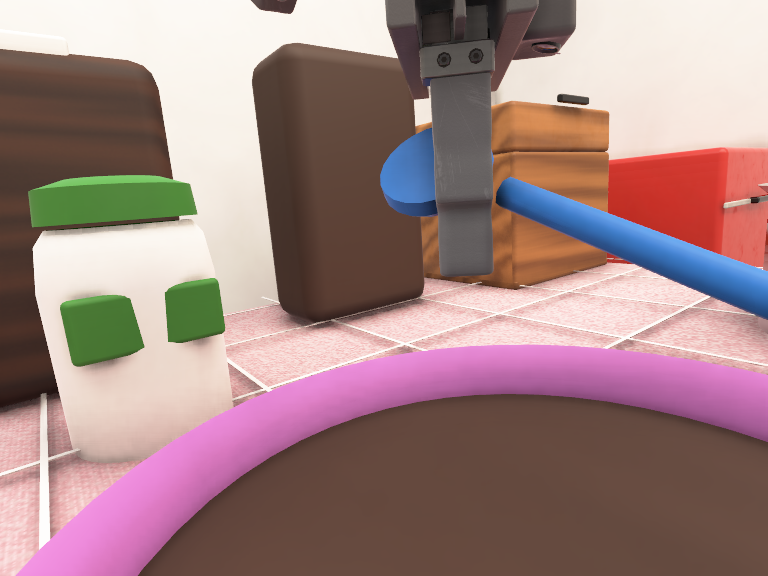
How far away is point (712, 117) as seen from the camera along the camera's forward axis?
1.272 meters

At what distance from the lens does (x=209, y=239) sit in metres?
1.219

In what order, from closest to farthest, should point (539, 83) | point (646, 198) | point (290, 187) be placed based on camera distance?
point (290, 187)
point (646, 198)
point (539, 83)

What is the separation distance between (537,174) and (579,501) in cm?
61.0

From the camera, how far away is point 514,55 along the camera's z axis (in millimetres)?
196

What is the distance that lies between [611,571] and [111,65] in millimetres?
496

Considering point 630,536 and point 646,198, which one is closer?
point 630,536

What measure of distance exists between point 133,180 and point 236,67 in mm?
1099

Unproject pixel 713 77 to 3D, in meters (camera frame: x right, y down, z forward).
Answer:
(0.922, -0.589, 1.255)

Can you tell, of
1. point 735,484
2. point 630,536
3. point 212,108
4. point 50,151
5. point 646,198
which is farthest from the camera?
point 212,108

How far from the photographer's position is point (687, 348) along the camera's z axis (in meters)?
0.409

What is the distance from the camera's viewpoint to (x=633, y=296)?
0.607 m

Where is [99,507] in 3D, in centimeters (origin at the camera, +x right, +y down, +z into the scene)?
(-9.1, 7.0, 14.3)

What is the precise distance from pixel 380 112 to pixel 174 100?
80.1 centimetres

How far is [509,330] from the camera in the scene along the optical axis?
0.501 meters

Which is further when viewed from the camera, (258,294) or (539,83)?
(539,83)

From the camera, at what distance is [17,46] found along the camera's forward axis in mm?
365

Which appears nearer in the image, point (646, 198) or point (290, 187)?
point (290, 187)

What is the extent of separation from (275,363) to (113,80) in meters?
0.296

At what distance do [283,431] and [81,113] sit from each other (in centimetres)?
35.2

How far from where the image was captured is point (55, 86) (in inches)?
14.73

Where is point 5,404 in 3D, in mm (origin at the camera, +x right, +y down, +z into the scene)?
(-326, 100, 386)

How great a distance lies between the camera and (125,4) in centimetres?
104.7
